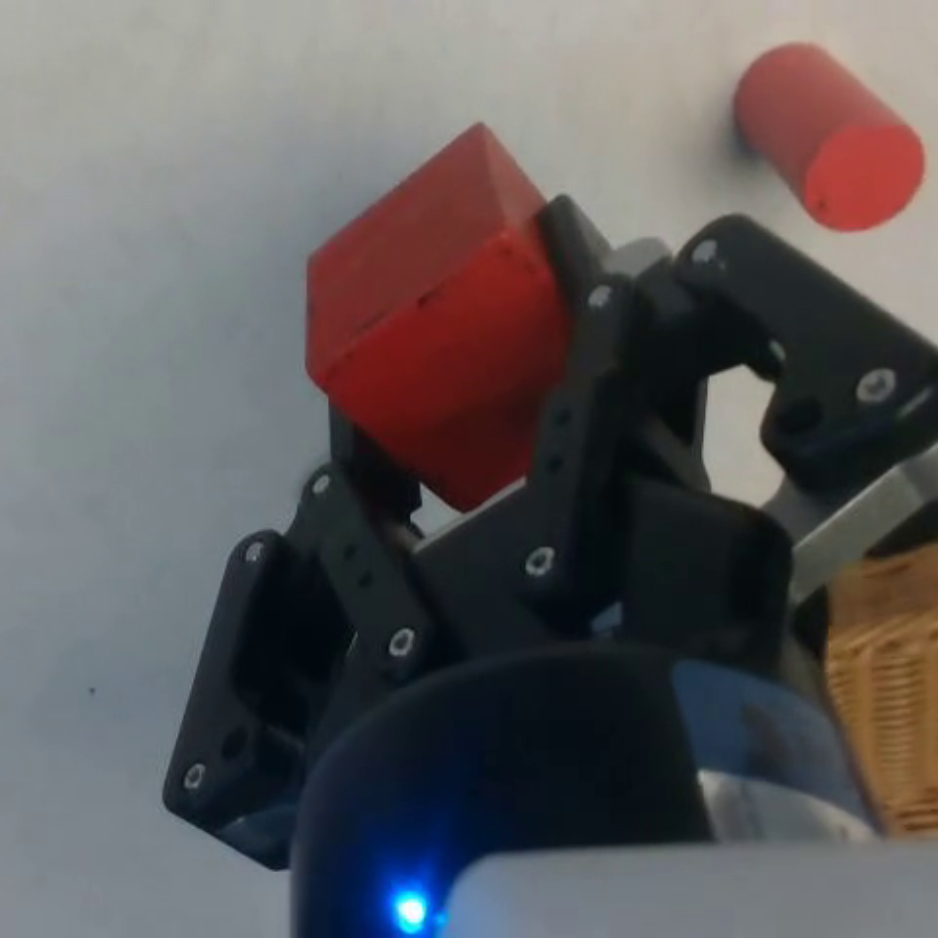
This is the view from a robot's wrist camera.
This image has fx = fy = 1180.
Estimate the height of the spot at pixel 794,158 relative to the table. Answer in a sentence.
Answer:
Measured up from the table, the spot at pixel 794,158 is at 4.9 centimeters.
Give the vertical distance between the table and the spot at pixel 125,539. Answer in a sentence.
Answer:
Relative to the table, the height of the spot at pixel 125,539 is 0.0 centimeters.
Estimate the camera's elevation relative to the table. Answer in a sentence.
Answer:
The camera is 33.3 centimeters above the table.
